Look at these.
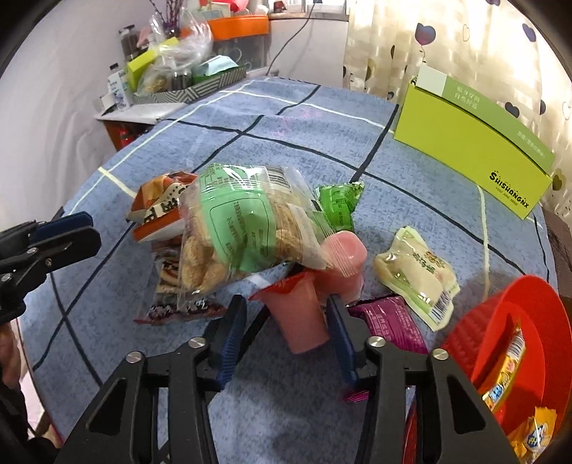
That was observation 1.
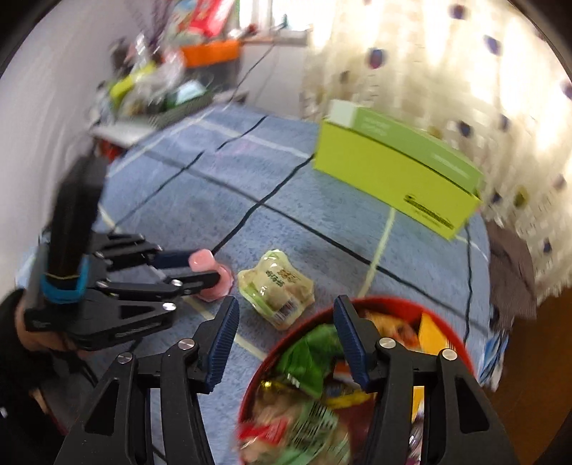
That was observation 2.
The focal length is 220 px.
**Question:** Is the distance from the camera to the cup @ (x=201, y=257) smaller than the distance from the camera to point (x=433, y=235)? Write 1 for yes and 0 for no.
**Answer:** 1

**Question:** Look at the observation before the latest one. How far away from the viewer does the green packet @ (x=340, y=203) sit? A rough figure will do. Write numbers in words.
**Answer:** fifteen centimetres

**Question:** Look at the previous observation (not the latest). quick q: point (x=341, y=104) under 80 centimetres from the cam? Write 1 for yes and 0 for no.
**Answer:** 1

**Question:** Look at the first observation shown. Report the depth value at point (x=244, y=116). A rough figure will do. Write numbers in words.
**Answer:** thirty centimetres

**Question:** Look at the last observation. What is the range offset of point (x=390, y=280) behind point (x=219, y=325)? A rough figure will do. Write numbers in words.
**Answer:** fifteen centimetres

